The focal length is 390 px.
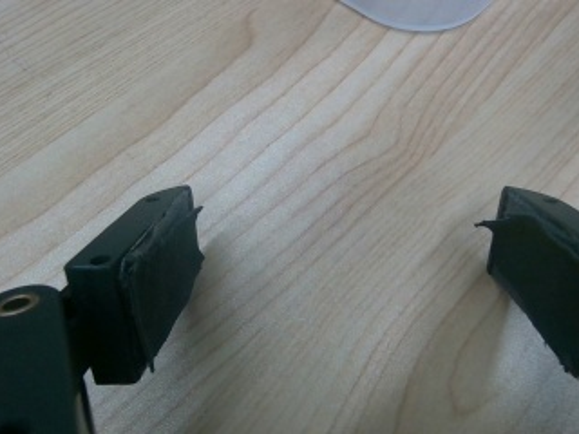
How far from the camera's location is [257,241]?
0.107 metres

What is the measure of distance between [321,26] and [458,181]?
0.249 ft

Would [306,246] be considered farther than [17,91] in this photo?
No

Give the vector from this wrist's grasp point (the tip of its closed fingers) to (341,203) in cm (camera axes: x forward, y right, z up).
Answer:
(0.0, -0.3, 0.6)

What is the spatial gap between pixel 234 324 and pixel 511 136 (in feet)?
0.323

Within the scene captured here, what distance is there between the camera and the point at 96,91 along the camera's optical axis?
0.134m

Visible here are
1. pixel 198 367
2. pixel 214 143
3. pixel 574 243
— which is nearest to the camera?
pixel 574 243

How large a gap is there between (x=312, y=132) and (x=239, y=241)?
0.041 metres

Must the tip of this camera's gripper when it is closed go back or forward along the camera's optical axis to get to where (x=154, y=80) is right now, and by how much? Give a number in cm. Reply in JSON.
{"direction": "forward", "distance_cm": 2.4}

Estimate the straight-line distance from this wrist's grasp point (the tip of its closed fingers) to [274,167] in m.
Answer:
0.028

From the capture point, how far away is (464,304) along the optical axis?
0.315ft

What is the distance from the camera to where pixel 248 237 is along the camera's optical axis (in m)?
0.108

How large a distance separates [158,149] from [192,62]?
36mm

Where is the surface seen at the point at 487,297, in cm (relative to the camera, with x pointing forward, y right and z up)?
(9.7, 5.0, -2.1)

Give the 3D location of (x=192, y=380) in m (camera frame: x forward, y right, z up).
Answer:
(0.093, -0.022, -0.038)

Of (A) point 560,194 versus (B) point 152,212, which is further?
(A) point 560,194

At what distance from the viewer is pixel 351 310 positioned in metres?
0.097

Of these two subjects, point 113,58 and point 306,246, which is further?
point 113,58

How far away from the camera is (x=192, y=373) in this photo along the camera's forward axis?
0.308 ft

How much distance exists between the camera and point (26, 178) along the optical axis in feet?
0.397

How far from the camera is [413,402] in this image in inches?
3.45

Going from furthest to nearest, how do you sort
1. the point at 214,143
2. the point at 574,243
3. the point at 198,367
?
the point at 214,143
the point at 198,367
the point at 574,243

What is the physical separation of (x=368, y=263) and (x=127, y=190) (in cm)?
7.2

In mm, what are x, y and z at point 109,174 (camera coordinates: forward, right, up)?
(120, -53, 13)

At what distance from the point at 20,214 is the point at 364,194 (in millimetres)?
98

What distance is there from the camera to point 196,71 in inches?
5.31

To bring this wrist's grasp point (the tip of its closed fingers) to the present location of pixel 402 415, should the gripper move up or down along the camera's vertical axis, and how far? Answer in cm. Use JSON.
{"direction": "down", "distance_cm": 4.3}
